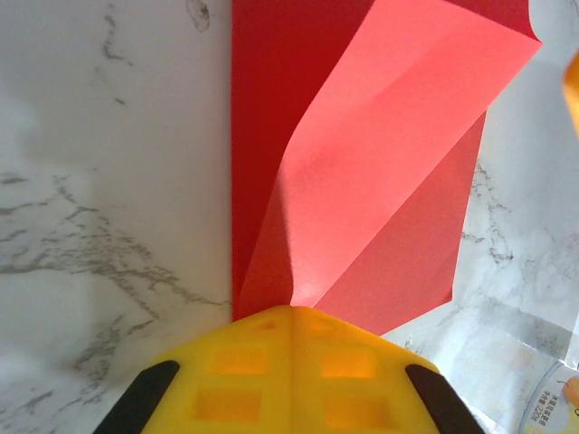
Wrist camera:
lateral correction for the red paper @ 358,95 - Right.
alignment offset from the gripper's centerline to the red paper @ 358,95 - Right 1.3 cm, then up 5.9 cm.
